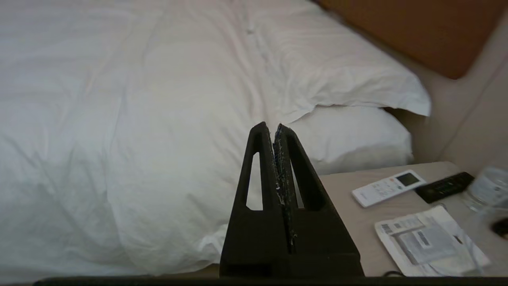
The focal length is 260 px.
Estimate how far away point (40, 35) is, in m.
1.05
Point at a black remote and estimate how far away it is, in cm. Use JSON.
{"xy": [444, 186], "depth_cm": 62.6}
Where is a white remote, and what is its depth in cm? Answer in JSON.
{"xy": [389, 187], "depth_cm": 61.5}
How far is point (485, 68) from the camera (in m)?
0.62
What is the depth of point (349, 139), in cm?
68.3
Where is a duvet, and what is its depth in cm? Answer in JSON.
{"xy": [119, 119], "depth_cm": 61.2}
